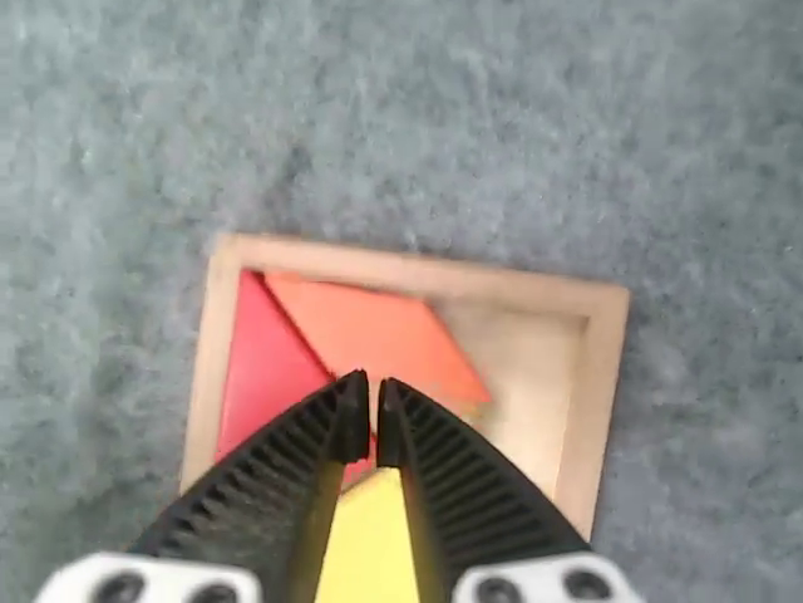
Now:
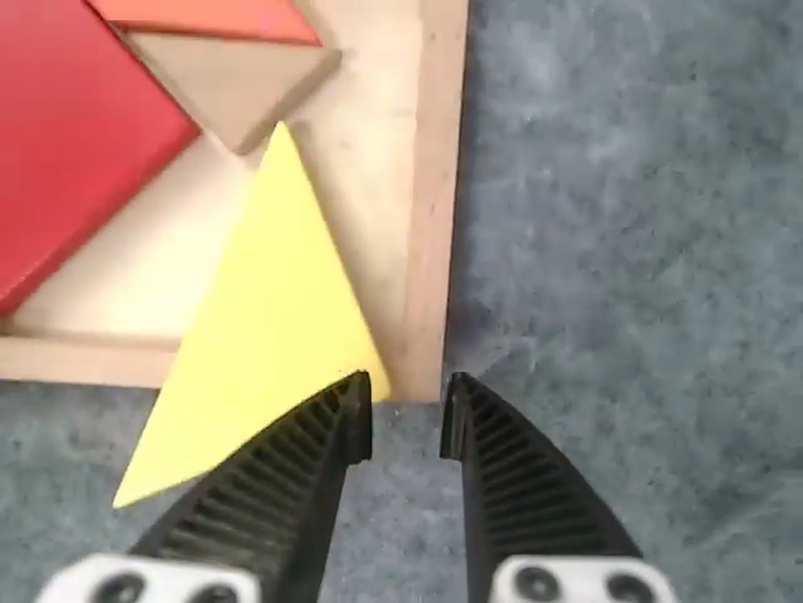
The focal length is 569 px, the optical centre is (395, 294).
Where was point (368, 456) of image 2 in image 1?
on the gripper
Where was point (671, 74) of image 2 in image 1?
[780, 358]
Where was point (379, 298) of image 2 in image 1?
hidden
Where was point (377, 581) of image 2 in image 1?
out of view
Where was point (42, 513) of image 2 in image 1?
out of view
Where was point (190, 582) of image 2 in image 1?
on the gripper
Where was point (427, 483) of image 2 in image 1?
out of view
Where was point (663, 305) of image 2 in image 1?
[785, 547]
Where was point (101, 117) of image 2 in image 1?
hidden
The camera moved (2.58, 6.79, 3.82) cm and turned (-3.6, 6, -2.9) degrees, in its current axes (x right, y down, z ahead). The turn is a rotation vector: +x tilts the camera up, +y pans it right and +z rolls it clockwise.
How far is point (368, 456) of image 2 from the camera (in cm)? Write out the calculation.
Same point in image 1: it moves with the camera, so can't triangulate
Depth: about 11.9 cm
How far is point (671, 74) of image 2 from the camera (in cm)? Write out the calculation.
Same point in image 1: (780, 358)
Lens distortion: small
With the camera's turn undone = (780, 358) rotated by (3.6, -6, 2.9) degrees = (694, 336)
Disparity in y = 336 - 74 = 262 px
Pixels from centre = 336 - 294 = 42 px
Depth = (focal length * move down - pixels from centre * move ahead) / disparity = (569 * 6.79 - 42 * 3.82) / 262 = (3863.51 - 160.44) / 262 = 3703.07 / 262 = 14.1 cm
